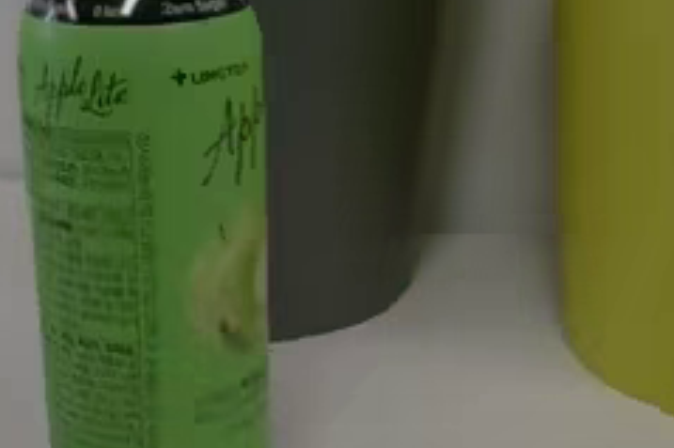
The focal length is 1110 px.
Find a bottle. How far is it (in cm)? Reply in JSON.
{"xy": [139, 85], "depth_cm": 25.5}
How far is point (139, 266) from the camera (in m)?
0.271
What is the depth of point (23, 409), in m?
0.411
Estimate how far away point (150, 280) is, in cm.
27.2
